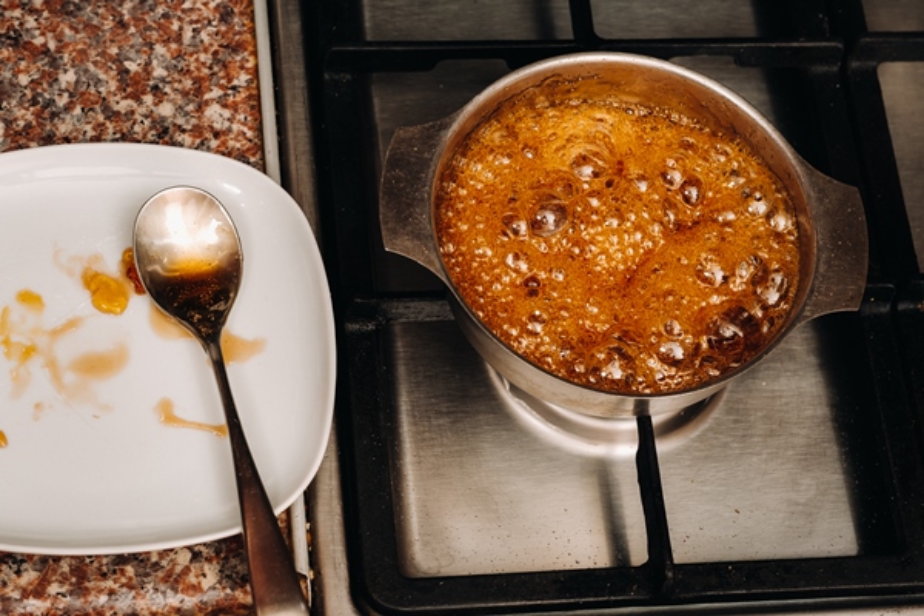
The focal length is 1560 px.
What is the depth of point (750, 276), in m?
0.64
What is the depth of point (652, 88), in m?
0.66
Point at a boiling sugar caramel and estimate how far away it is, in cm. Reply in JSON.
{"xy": [618, 242], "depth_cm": 64.5}
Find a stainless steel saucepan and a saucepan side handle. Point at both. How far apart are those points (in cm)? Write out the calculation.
Stainless steel saucepan: at (652, 90), depth ≈ 65.8 cm
Saucepan side handle: at (411, 193), depth ≈ 61.4 cm
Difference in the image plane ≈ 11.0 cm
Depth difference = 65.8 - 61.4 = 4.4 cm
Straight-line distance = sqrt(difference in the image plane^2 + depth difference^2) = sqrt(11.0^2 + 4.4^2) = 11.8 cm
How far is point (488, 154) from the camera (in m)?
0.65
